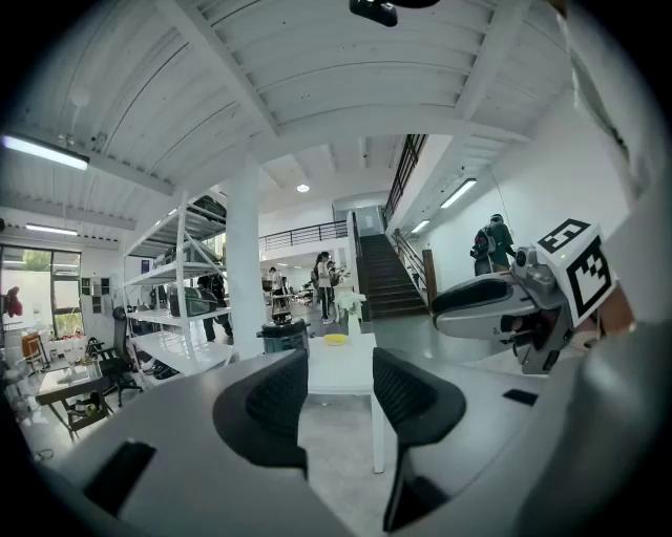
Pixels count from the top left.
<question>How far does the camera sit from the spot at pixel (359, 273)? Tell me briefly.</question>
<answer>The spot at pixel (359, 273) appears at a camera distance of 312 cm.</answer>
<question>How far does the camera sit from the cooker at (280, 337)? Tell me briefly.</question>
<answer>The cooker at (280, 337) appears at a camera distance of 73 cm.</answer>
<question>How far does the camera sit from the spot at pixel (330, 293)? Tell me briefly.</question>
<answer>The spot at pixel (330, 293) appears at a camera distance of 353 cm.</answer>
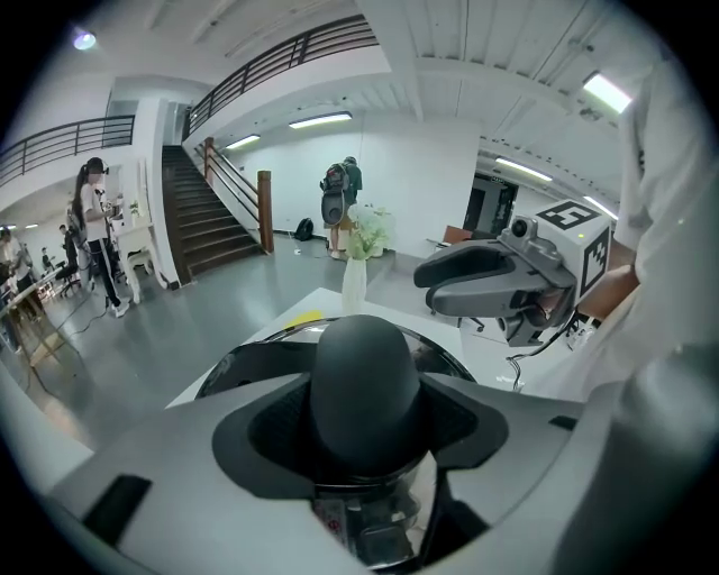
<question>How far does the camera sit from the spot at pixel (399, 171)? Tell me briefly.</question>
<answer>The spot at pixel (399, 171) appears at a camera distance of 253 cm.</answer>
<question>How far does the camera sit from the spot at pixel (270, 201)? Tell me briefly.</question>
<answer>The spot at pixel (270, 201) appears at a camera distance of 230 cm.</answer>
<question>How far does the camera sit from the spot at pixel (400, 253)? Tell me briefly.</question>
<answer>The spot at pixel (400, 253) appears at a camera distance of 311 cm.</answer>
